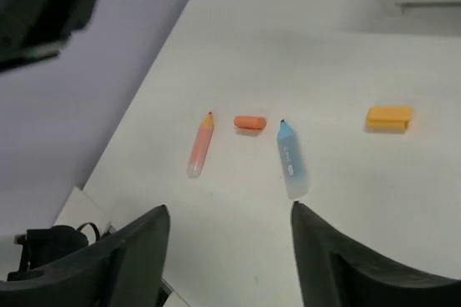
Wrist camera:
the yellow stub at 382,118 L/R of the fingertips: right
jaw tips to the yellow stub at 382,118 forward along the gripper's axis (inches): 6.6
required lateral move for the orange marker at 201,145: left
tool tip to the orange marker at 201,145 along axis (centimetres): 25.7
